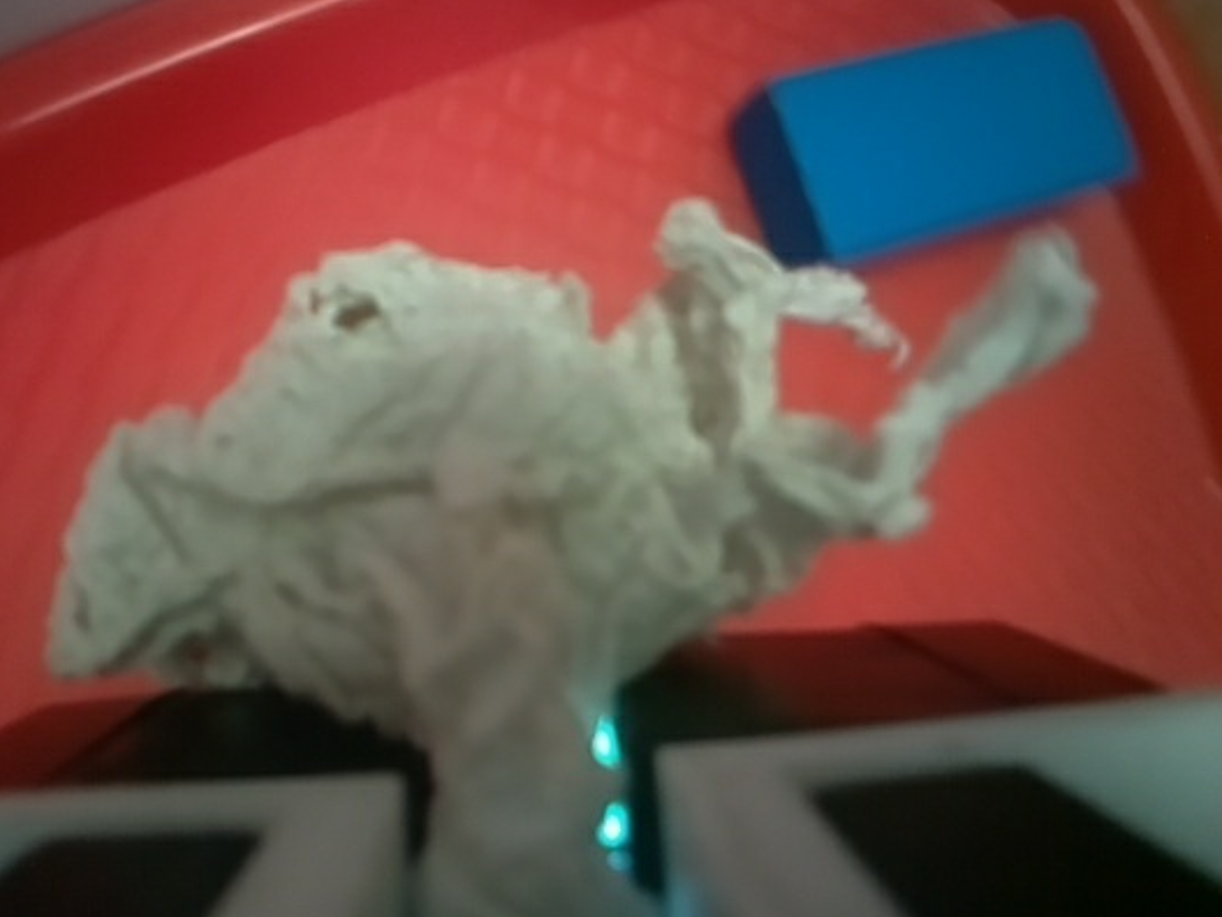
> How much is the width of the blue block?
Around 2.9 centimeters.
